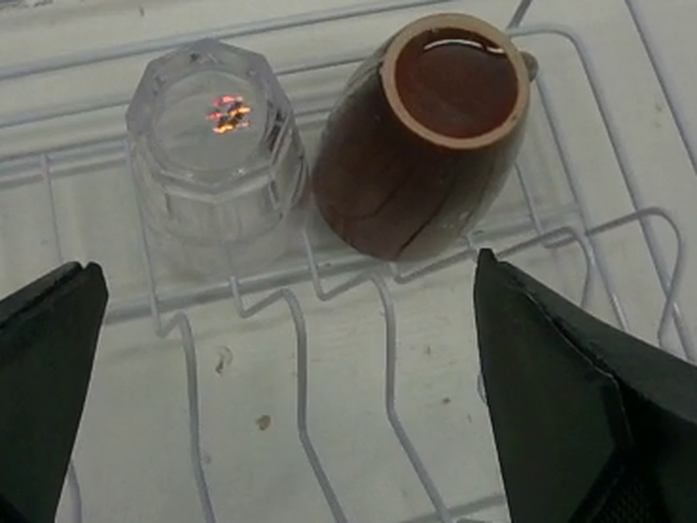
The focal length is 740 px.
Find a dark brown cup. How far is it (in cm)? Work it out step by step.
Pixel: (415, 141)
Edges: (343, 91), (503, 183)
Size in pixels = √((503 − 343)² + (183 − 91)²) = 185 px
True size ≈ 5.4 cm
Distance from the camera = focal length × true size / size in pixels = 740 × 5.4 / 185 = 21.6 cm
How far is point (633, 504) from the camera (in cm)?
8.1
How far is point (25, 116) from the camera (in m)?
0.301
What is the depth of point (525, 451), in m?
0.125
